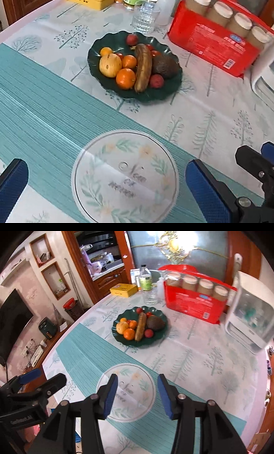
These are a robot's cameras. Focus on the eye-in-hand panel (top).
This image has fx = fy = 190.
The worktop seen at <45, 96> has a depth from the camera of 37 centimeters.
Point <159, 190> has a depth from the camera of 34 centimeters.
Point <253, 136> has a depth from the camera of 46 centimeters.
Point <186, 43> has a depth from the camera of 55 centimeters.
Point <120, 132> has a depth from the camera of 38 centimeters.
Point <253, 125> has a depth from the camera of 48 centimeters.
